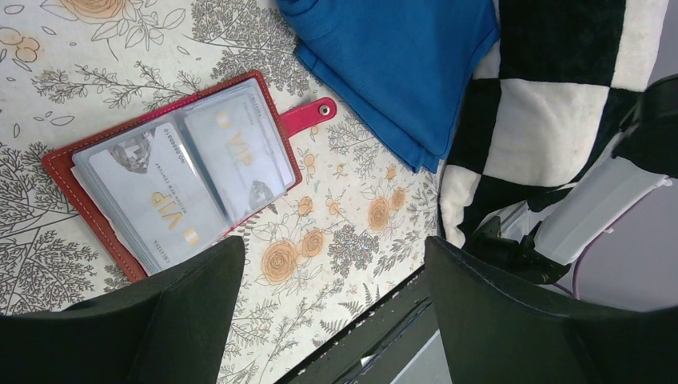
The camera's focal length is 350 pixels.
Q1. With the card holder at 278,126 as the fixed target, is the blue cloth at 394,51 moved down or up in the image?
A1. down

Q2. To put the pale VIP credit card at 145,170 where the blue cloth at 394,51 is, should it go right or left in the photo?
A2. right

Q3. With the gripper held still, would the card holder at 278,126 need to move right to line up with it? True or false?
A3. true

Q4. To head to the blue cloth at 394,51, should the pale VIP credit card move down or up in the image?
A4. up

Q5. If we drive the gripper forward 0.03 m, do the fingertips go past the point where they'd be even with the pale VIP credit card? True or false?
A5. false

